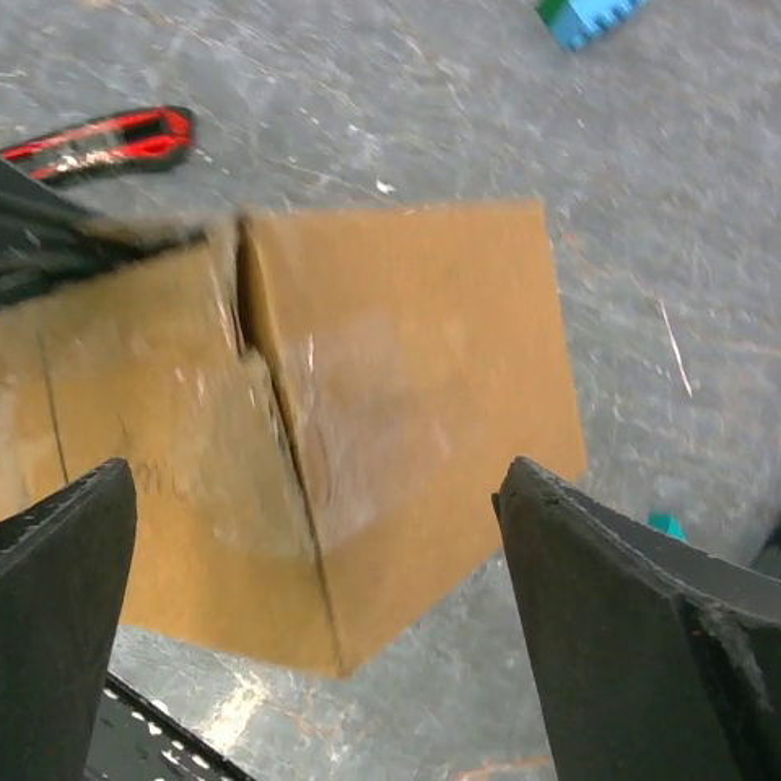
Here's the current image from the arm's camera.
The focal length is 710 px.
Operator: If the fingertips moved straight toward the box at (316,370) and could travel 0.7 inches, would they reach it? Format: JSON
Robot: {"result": false}
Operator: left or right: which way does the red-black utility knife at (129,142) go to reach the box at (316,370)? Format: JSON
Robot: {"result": "right"}
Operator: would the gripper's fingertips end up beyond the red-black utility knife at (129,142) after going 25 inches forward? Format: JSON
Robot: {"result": true}
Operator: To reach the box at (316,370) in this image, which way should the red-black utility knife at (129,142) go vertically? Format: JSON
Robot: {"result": "down"}
